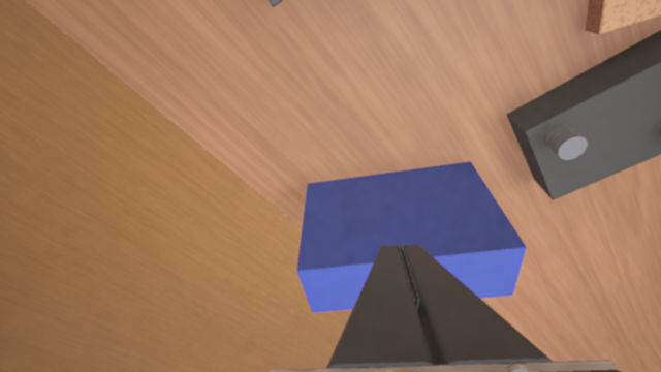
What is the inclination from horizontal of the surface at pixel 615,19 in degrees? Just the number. 0
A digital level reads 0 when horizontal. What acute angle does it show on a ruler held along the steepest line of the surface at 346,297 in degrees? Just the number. 0
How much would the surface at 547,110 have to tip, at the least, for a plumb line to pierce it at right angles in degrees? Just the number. 90
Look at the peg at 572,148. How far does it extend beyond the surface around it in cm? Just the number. 1.8
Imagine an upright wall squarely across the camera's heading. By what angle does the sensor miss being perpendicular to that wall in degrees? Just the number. 36
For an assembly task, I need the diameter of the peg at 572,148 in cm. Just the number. 1.7
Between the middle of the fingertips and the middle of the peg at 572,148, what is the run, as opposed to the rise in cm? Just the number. 12.3
